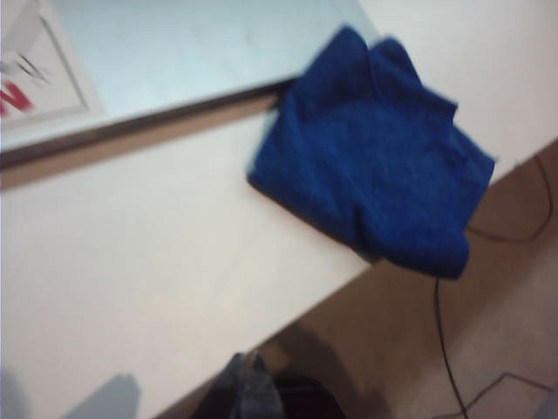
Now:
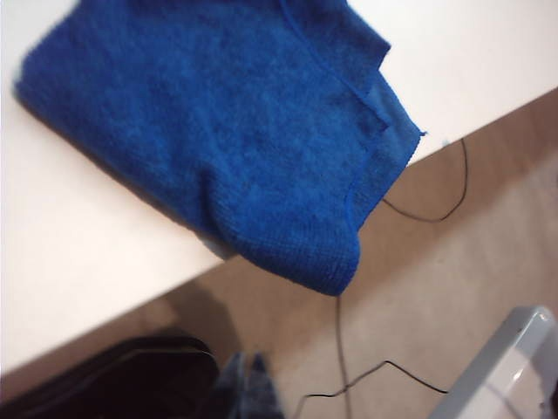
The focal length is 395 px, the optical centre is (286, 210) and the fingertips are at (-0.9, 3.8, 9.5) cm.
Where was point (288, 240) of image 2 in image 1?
[417, 243]
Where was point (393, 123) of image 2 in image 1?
[471, 157]
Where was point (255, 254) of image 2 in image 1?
[396, 254]
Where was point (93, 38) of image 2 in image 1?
[288, 142]
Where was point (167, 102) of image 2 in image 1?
[328, 170]
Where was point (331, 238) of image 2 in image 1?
[446, 238]
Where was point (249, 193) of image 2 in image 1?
[383, 217]
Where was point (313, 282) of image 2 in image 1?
[439, 269]
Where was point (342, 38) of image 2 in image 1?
[421, 107]
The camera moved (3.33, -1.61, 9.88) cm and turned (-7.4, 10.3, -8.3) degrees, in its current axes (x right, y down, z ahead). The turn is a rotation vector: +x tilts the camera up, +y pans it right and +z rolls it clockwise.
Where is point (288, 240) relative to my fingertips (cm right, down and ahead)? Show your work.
In image 1: (417, 243)
Lens distortion: small
Without the rotation = (417, 243) rotated by (7.4, -10.3, 8.3) degrees = (339, 204)
Shift in x = 339 − 288 = 51 px
Pixels from centre = 339 − 286 = 53 px
Depth = (focal length × move right − pixels from centre × move ahead) / shift = (395 × 3.33 − 53 × 9.88) / 51 = (1315.35 − 523.64) / 51 = 791.71 / 51 = 15.5 cm
Right of the camera = (x − centre x) × depth / focal length = (288 − 286) × 15.5 / 395 = 0.1 cm
Down from the camera = (y − centre y) × depth / focal length = (240 − 210) × 15.5 / 395 = 1.2 cm
From the fingertips = (right, down, depth) − fingertips = (0.1, 1.2, 15.5) − (-0.9, 3.8, 9.5) = (1.0, -2.6, 6.0) cm
Between the fingers? no
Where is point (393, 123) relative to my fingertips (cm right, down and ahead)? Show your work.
In image 1: (471, 157)
Lens distortion: small
Without the rotation = (471, 157) rotated by (7.4, -10.3, 8.3) degrees = (402, 131)
Shift in x = 402 − 393 = 9 px, too small to triangulate
Depth by eye ≈ 24.1 cm
Right of the camera = (x − centre x) × depth / focal length = (393 − 286) × 24.1 / 395 = 6.5 cm
Down from the camera = (y − centre y) × depth / focal length = (123 − 210) × 24.1 / 395 = -5.3 cm
From the fingertips = (right, down, depth) − fingertips = (6.5, -5.3, 24.1) − (-0.9, 3.8, 9.5) = (7.4, -9.1, 14.6) cm
Between the fingers? no
